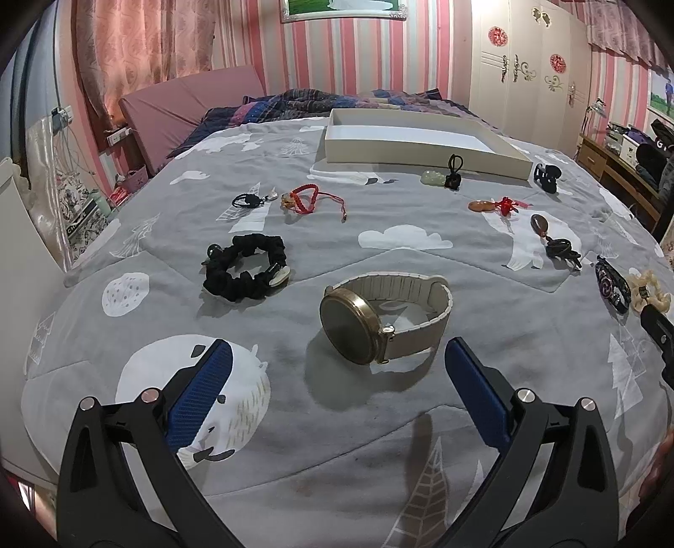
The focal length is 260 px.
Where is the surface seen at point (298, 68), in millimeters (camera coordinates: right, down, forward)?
(-428, -2256, 2282)

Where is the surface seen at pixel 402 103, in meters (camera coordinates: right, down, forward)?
(0.537, -1.361, 1.786)

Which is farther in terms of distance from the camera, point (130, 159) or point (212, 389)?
point (130, 159)

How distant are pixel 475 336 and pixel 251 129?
57.5cm

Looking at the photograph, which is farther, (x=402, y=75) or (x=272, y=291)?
(x=402, y=75)

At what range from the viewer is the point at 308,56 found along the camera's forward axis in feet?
7.124

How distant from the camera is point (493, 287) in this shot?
174 millimetres

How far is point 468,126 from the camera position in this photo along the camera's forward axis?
0.463m

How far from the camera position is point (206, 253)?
0.211 m

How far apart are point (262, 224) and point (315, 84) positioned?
2.998 m

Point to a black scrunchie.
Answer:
(247, 272)

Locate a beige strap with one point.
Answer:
(381, 312)

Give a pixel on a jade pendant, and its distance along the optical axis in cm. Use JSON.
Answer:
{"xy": [434, 177], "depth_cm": 28.8}

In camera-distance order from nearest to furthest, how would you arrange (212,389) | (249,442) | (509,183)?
(212,389)
(249,442)
(509,183)

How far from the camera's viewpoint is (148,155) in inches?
43.86

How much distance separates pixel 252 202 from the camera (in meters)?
0.259

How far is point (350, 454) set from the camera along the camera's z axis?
0.102m

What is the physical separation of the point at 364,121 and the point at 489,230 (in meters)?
0.383

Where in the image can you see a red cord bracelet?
[310, 198]

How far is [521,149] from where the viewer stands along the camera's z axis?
440mm

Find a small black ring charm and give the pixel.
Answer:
[249,200]

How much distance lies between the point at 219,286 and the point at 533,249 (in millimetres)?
279
